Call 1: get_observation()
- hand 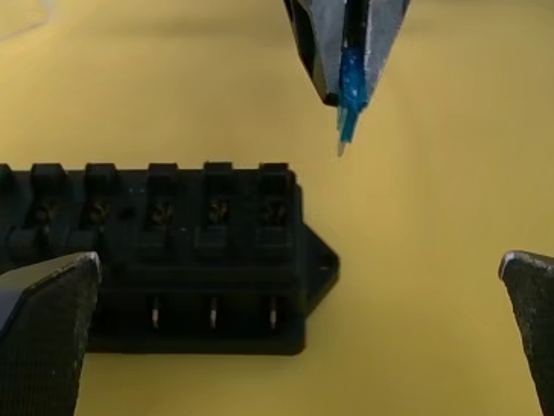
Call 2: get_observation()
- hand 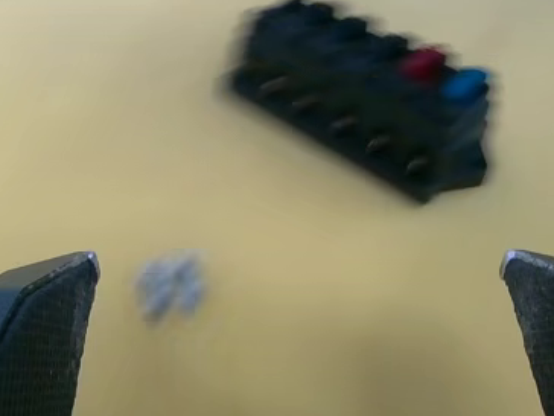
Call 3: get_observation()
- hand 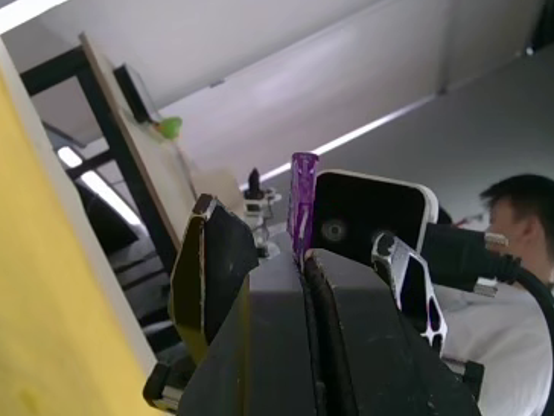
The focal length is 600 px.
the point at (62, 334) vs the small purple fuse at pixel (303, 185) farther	point at (62, 334)
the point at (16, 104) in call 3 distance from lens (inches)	24.1
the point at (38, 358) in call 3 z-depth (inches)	14.6
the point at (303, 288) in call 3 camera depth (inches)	3.2
